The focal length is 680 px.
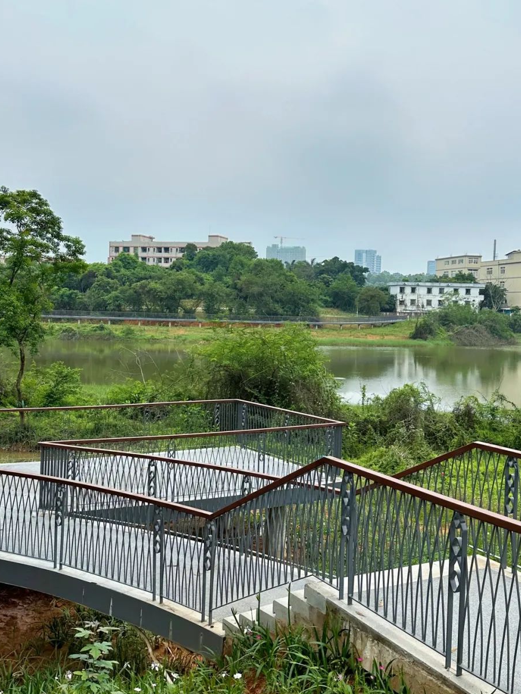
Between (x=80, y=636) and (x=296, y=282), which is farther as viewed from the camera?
(x=296, y=282)

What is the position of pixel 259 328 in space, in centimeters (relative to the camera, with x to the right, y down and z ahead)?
(-1, -50, 1884)

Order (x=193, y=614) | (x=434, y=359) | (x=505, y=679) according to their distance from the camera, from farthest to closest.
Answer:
(x=434, y=359) > (x=193, y=614) > (x=505, y=679)

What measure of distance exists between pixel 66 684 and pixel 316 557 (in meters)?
2.01

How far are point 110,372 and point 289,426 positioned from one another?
16675 mm

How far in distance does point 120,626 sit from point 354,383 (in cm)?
2267

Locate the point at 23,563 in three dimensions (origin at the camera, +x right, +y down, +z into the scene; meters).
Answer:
(-2.28, 2.08, 6.66)

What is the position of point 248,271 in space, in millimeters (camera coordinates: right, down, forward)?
(-1068, -6992, 63178)

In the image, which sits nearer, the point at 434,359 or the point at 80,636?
the point at 80,636

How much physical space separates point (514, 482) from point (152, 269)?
59115 millimetres

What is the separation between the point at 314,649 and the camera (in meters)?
4.40

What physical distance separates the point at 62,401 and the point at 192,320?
35.3 meters

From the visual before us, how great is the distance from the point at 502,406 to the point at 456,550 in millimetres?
14868

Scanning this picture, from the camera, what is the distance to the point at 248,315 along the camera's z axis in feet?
183

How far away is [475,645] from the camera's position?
11.5 ft

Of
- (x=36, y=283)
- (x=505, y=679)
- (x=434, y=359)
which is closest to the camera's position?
(x=505, y=679)

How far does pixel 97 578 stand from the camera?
6.31m

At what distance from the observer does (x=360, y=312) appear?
67.1m

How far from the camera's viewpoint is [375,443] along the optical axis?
52.7 ft

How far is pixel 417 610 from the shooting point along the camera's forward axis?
14.6 ft

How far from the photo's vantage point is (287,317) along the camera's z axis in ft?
187

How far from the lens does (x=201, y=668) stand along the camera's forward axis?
4820 mm
